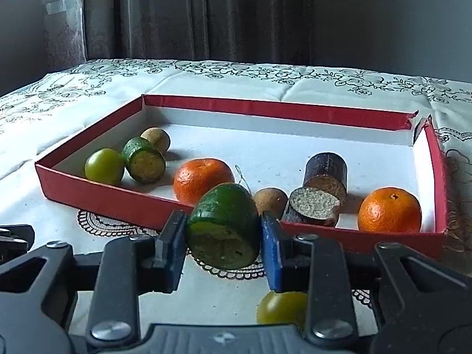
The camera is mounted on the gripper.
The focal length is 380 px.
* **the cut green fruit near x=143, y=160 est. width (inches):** 1.7
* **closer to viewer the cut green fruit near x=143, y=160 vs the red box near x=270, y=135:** cut green fruit
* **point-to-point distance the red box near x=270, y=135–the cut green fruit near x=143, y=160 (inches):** 5.6
